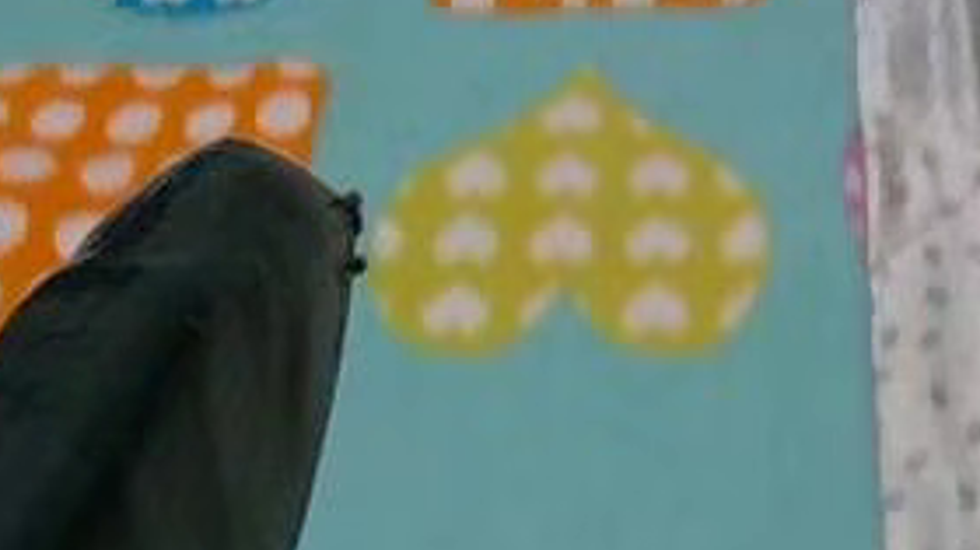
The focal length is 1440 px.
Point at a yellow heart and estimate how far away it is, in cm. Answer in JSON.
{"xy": [582, 201], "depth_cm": 48.2}
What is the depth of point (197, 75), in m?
0.530
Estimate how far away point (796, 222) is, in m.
0.473
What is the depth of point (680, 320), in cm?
44.7
